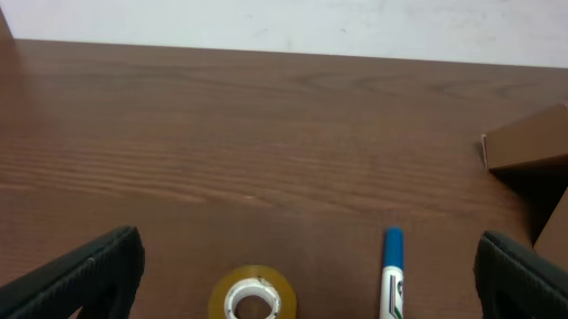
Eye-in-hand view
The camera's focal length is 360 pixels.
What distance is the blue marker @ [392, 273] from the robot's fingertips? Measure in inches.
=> Something like 7 in.
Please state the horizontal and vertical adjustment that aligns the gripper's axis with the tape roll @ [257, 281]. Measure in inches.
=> Jog 1 in left and 5 in down.
